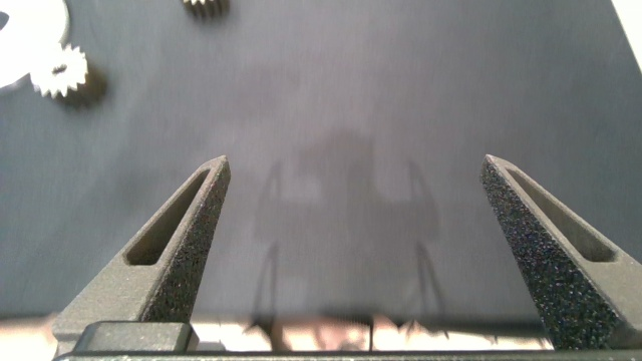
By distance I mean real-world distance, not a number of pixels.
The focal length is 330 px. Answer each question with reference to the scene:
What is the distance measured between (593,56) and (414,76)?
0.167 meters

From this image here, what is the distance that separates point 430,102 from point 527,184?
0.182 m

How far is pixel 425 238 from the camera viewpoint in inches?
9.26

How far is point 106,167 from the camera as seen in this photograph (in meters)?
0.248

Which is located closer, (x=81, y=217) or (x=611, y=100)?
(x=81, y=217)

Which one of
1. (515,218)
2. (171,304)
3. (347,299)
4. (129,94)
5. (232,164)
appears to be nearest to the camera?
(171,304)

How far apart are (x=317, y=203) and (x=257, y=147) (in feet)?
0.213

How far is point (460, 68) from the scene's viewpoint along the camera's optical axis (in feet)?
0.934

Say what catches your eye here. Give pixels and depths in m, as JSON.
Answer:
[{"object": "gear", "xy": [61, 74], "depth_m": 0.251}, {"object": "white disc", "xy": [24, 36], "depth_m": 0.283}]

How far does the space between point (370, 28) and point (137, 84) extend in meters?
0.210

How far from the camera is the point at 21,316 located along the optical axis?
21.3cm

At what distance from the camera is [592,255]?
0.273ft

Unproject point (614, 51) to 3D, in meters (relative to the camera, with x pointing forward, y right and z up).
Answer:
(0.295, 0.263, 0.118)

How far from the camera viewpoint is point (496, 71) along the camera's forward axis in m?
0.285

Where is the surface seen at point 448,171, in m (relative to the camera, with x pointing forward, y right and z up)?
(0.253, 0.096, 0.007)

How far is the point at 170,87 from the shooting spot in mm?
273

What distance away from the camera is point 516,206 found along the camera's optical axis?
100mm

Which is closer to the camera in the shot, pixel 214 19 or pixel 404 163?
pixel 404 163
